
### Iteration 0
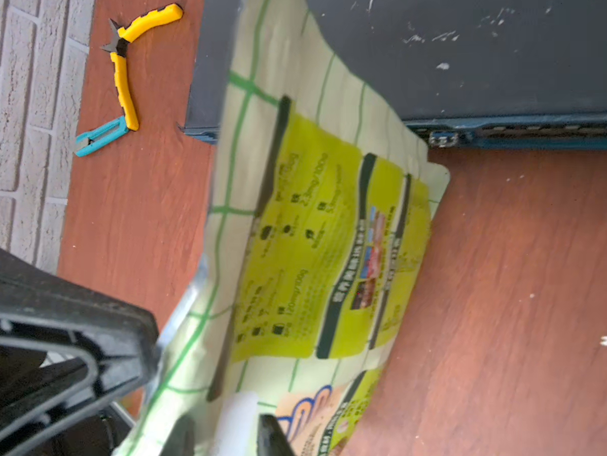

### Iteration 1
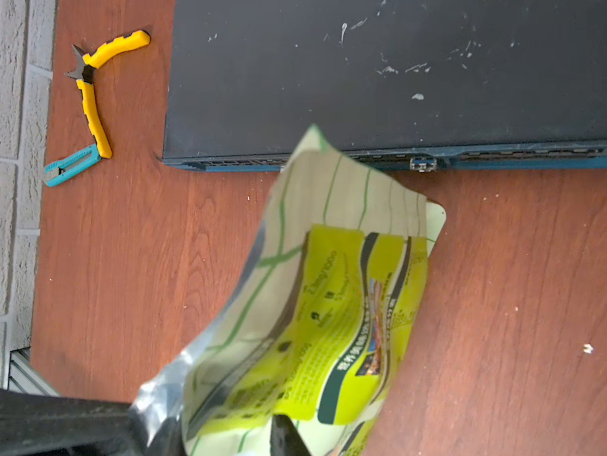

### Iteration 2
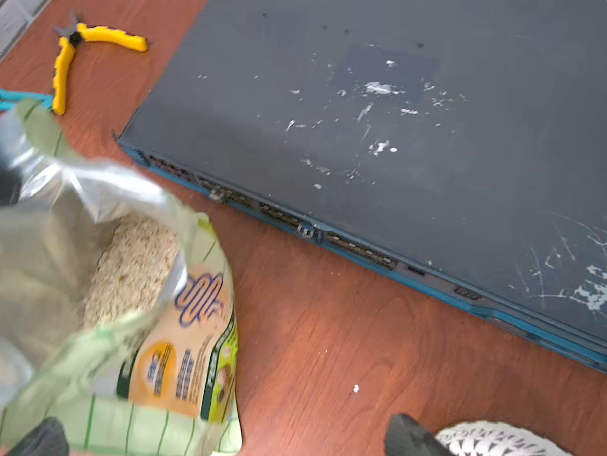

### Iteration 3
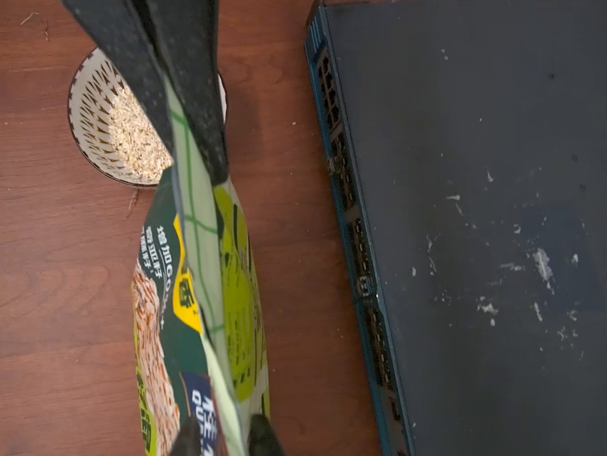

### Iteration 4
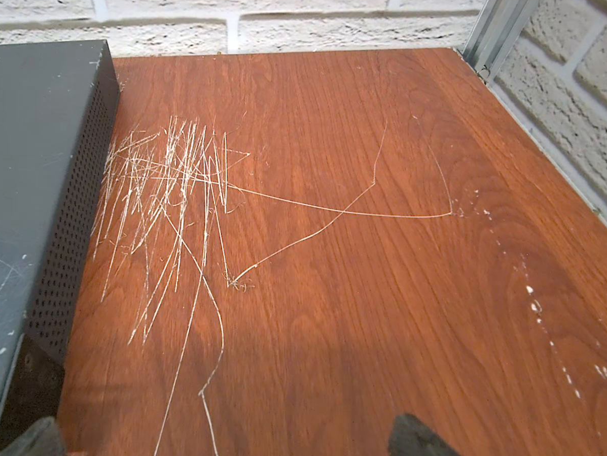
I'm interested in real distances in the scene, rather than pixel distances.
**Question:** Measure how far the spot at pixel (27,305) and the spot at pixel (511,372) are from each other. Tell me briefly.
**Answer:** ~236mm

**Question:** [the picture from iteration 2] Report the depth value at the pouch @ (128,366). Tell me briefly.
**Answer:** 146mm.

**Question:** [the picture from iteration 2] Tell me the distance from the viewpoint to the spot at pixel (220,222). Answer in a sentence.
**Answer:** Its depth is about 345mm.

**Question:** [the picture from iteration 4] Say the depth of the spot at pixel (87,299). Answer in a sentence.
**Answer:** The camera is 174mm from the spot at pixel (87,299).

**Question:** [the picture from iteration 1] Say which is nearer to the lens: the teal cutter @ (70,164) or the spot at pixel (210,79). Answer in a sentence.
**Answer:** The spot at pixel (210,79) is closest.

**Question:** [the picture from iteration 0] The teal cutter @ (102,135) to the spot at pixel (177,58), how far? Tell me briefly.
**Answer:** Approximately 176mm.

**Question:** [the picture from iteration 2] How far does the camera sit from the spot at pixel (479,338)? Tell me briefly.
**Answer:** About 302mm from the camera.

